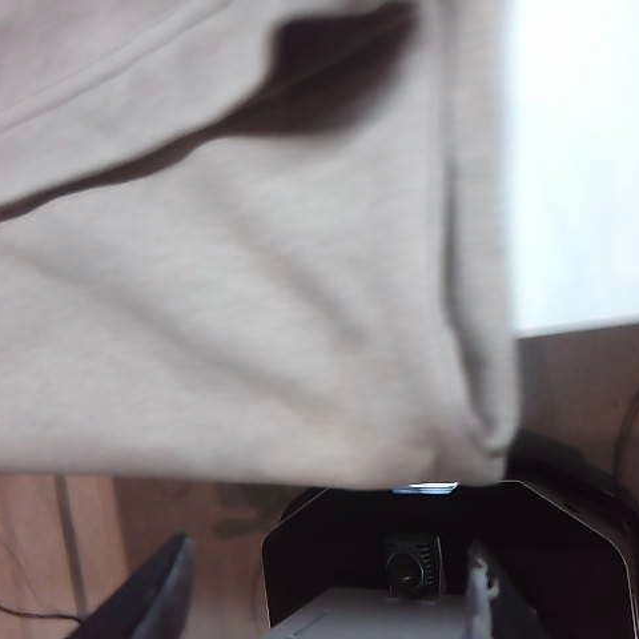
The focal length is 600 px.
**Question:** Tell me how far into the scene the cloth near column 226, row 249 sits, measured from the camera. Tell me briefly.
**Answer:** Approximately 6 in.

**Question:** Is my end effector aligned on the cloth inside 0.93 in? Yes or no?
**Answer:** No.

